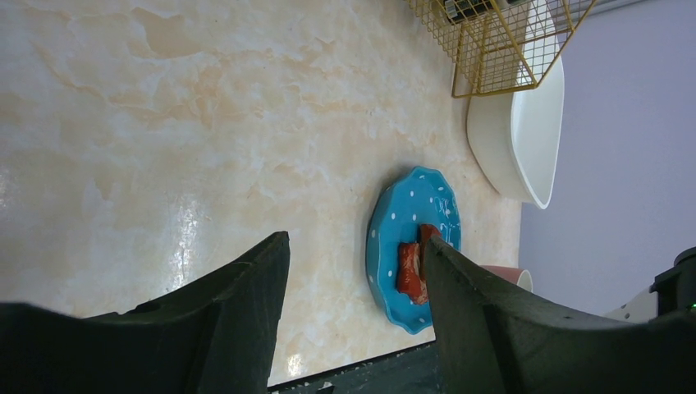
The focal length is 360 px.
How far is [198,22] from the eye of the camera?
0.240m

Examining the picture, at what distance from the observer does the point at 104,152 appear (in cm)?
20.0

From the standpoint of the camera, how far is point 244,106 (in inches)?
10.54

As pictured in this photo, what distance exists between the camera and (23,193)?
0.175 m

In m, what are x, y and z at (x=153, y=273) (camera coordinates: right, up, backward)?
(-0.126, -0.048, -0.221)

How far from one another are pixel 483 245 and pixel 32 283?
602 mm

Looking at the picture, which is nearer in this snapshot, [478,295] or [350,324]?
[478,295]

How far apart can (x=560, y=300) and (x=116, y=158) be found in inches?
34.38

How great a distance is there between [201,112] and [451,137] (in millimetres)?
383

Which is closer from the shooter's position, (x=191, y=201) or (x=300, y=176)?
(x=191, y=201)

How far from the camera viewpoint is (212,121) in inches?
9.80

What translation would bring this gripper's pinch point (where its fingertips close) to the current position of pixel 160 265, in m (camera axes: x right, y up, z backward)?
(-0.123, -0.024, -0.075)

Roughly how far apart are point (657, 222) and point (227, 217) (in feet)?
2.709

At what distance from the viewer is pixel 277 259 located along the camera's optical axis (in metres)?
0.125

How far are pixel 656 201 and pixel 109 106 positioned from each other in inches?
35.64

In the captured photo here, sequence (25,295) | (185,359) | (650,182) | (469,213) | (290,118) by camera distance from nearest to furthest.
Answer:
(185,359), (25,295), (290,118), (469,213), (650,182)

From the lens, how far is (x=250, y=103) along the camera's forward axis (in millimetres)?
273

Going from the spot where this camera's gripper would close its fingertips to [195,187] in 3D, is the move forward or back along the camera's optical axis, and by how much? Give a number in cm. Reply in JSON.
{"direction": "forward", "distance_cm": 9.1}

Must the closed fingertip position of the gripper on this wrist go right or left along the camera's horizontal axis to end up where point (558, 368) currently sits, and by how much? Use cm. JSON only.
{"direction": "right", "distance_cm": 3.1}

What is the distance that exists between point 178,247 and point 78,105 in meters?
0.099

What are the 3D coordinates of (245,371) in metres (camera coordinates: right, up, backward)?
(-0.028, -0.046, -0.092)

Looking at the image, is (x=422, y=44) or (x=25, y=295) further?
(x=422, y=44)

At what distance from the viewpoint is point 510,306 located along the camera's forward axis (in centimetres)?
7.5

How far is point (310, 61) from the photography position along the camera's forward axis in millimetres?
319

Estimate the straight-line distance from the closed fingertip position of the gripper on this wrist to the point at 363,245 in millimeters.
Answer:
231

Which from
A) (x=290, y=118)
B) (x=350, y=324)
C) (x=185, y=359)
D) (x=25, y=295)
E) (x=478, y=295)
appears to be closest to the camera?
(x=185, y=359)

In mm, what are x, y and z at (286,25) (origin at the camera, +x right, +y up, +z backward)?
(-56, 144, -298)
